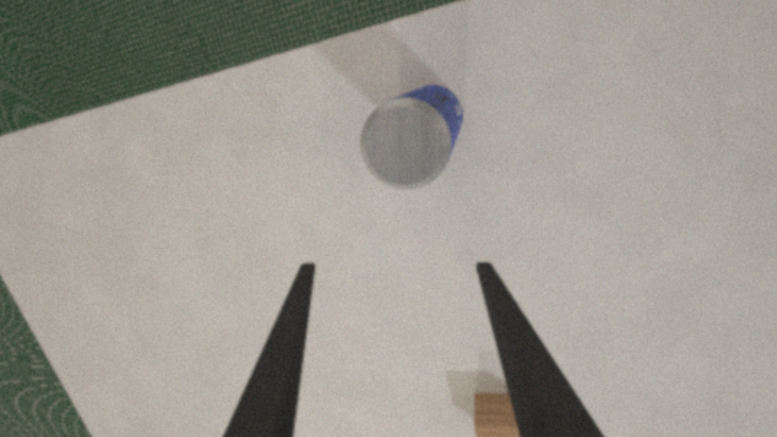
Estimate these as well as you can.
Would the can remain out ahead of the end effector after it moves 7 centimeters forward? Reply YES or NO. YES.
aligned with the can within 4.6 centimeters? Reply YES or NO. YES.
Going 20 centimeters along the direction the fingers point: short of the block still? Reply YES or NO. NO.
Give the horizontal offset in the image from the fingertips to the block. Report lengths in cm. Right: 11.4 centimeters.
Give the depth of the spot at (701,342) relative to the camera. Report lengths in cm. 35.4 centimeters.
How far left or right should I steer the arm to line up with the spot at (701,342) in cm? Right: 28.3 centimeters.
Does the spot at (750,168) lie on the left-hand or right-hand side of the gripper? Right.
